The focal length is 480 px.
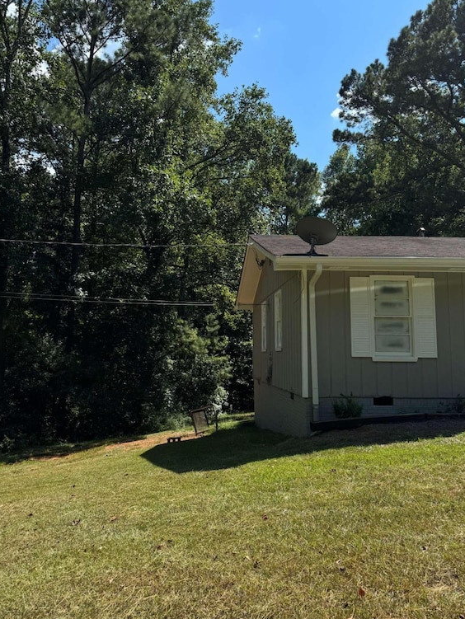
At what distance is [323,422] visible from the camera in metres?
7.39

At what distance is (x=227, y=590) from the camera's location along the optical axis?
2750 millimetres

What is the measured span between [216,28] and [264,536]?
2474cm

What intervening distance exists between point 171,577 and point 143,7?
20910mm

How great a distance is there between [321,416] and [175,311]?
1201 cm

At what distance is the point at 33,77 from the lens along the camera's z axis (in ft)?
60.2

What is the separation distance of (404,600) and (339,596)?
33cm

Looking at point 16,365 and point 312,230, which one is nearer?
point 312,230

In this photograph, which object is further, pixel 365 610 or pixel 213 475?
pixel 213 475

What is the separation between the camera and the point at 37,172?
1819 cm

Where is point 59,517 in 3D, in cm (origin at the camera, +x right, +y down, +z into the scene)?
(-165, 198, 461)

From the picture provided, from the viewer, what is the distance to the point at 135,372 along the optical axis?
1816 centimetres

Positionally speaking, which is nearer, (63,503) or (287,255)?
(63,503)

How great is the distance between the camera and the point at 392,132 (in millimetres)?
24300

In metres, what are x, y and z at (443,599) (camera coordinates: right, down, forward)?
(1.08, 1.48, 2.48)

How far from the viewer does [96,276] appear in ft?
58.9

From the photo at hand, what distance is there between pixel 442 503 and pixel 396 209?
22.2 meters

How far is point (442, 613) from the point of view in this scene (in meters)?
2.37

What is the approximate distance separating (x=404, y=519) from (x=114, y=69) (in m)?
20.7

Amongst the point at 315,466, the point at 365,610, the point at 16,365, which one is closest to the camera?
the point at 365,610

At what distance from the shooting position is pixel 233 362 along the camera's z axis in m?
22.0

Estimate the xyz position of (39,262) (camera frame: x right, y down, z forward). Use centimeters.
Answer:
(-674, -164, 1677)

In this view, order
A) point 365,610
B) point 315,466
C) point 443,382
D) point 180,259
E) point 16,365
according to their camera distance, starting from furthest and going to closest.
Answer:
1. point 180,259
2. point 16,365
3. point 443,382
4. point 315,466
5. point 365,610
